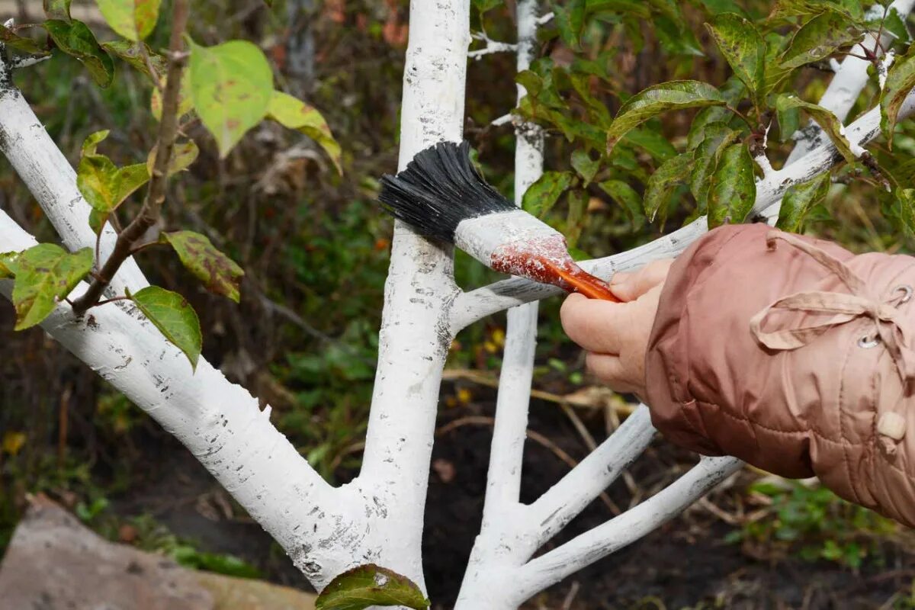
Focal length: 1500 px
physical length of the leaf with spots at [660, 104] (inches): 2.9
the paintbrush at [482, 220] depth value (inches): 39.1
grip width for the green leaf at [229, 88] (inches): 1.5
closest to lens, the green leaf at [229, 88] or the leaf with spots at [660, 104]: green leaf
